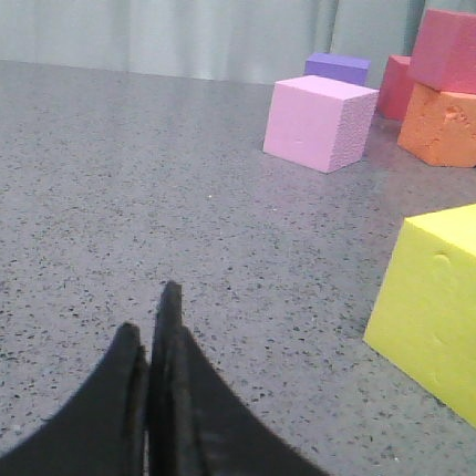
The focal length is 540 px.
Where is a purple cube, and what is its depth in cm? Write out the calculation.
Location: (347, 69)
Opposite edges: (307, 61), (367, 73)
Span in pixels = √((367 - 307)² + (73 - 61)²) = 61 px
Real span ≈ 5.9 cm
Distance from the camera = focal length × real span / span in pixels = 540 × 5.9 / 61 = 52.2 cm
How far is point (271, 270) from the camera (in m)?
0.29
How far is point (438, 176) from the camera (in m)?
0.45
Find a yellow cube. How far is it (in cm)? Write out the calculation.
Location: (440, 323)
Opposite edges: (438, 211), (438, 396)
Span in pixels = 396 - 211 = 185 px
Real span ≈ 7.3 cm
Distance from the camera = focal length × real span / span in pixels = 540 × 7.3 / 185 = 21.3 cm
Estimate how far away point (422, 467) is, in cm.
18.6
